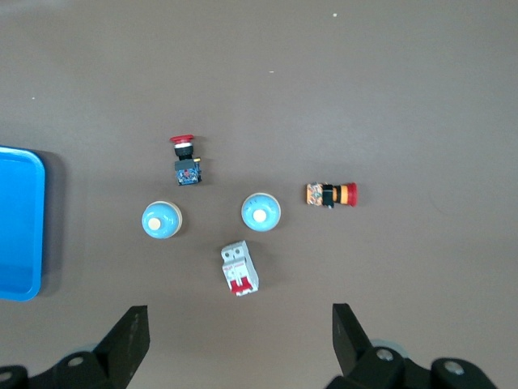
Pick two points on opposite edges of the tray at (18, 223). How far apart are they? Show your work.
True size ≈ 26.2 cm
Edge pixels: (23, 149), (23, 301)
Apparent size = 301 - 149 = 152 px
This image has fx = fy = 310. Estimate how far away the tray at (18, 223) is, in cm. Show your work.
Depth = focal length × true size / apparent size = 310 × 26.2 / 152 = 53.4 cm
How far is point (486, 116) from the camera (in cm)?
48.2
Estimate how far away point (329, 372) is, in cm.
55.0
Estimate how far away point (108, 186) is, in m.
0.54
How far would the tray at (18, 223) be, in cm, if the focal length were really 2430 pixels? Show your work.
Depth = focal length × true size / apparent size = 2430 × 26.2 / 152 = 418.9 cm
